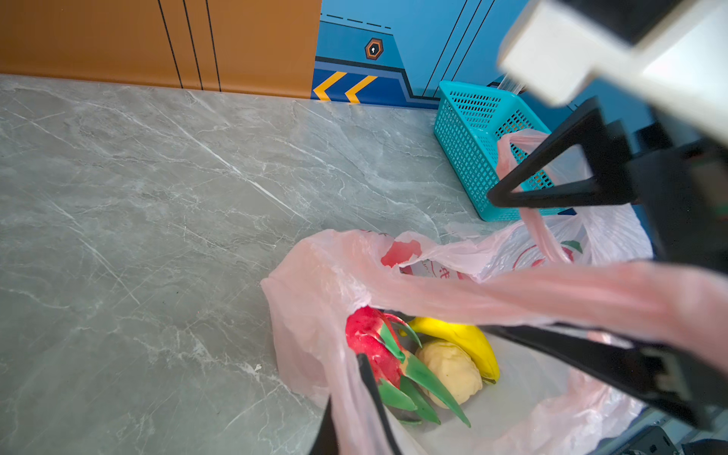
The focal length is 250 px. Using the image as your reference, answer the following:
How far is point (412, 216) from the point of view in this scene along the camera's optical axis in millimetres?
496

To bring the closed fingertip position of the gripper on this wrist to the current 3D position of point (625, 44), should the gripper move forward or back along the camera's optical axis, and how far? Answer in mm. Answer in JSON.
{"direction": "back", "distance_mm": 18}

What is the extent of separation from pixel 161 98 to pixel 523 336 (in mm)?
641

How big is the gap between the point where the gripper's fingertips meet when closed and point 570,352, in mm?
101

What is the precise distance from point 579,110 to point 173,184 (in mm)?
485

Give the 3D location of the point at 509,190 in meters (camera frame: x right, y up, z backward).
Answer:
(0.114, 0.022, -0.189)

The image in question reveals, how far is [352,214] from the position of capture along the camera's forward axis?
460 mm

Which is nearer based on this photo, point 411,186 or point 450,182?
point 411,186

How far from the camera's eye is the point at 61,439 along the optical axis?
0.770ft

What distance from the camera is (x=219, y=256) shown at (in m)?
0.359

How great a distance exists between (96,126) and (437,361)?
24.23 inches

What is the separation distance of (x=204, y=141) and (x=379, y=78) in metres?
0.441

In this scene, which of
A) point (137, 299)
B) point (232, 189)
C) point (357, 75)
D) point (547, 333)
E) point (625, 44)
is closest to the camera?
point (625, 44)

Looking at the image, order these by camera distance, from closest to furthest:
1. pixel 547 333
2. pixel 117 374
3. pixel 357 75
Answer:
pixel 547 333
pixel 117 374
pixel 357 75

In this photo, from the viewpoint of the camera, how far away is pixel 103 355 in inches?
10.74

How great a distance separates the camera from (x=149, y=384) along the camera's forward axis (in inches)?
10.62

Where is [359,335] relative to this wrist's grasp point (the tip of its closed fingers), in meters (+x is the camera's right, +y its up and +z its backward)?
(0.005, -0.056, -0.163)

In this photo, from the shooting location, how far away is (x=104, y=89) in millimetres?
464

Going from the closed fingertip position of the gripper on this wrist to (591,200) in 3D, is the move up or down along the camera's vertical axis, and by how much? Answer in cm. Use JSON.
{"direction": "up", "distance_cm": 6.5}

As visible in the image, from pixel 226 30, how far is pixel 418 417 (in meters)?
0.673

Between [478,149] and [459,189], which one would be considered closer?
[478,149]

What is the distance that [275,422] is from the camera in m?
0.280

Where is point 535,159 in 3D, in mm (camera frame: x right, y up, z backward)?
(119, 39, -167)

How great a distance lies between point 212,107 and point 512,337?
0.592 meters

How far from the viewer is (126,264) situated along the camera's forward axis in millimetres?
324

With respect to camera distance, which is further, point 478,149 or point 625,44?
point 478,149

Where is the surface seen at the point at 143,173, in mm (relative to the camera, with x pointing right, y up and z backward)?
(-329, 71, -397)
